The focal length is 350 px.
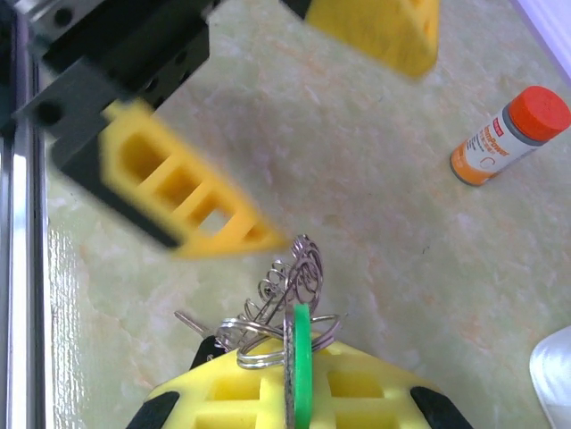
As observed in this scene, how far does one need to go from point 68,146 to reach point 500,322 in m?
0.39

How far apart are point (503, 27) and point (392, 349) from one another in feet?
1.83

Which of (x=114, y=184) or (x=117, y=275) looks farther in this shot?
(x=117, y=275)

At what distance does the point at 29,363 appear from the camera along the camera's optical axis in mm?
239

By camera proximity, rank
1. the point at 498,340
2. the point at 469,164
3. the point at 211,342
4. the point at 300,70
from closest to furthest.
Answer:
the point at 211,342 → the point at 498,340 → the point at 469,164 → the point at 300,70

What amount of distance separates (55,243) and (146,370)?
123 millimetres

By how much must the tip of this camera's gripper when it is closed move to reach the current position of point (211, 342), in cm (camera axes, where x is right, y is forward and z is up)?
(-5.9, 16.6, -5.9)

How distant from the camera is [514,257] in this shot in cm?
37.6

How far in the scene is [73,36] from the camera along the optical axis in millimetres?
102

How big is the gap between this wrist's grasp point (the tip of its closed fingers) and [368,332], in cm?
23.3

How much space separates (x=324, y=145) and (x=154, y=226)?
0.30 m

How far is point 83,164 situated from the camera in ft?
0.28

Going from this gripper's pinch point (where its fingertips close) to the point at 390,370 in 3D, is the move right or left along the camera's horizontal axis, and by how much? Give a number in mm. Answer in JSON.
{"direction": "right", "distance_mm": 19}

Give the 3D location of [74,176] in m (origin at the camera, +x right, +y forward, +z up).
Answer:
(-0.052, 0.084, 0.009)

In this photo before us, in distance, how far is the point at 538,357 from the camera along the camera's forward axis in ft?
1.07

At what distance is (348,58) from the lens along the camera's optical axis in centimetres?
43.9

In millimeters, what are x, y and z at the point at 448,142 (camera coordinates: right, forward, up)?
(196, 423, 89)

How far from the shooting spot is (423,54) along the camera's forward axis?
132 millimetres

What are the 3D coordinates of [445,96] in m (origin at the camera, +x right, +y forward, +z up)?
(0.208, 0.456, 0.157)

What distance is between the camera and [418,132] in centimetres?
41.7

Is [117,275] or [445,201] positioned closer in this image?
[117,275]

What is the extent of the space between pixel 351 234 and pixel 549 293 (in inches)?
9.07

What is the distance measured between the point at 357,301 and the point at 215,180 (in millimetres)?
247

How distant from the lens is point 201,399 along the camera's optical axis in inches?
2.42

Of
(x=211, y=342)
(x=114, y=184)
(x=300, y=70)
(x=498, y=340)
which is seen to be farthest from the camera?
(x=300, y=70)

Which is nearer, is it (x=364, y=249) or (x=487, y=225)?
(x=364, y=249)

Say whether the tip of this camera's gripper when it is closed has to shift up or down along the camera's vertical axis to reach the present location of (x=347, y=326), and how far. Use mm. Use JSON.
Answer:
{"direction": "down", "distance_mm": 61}
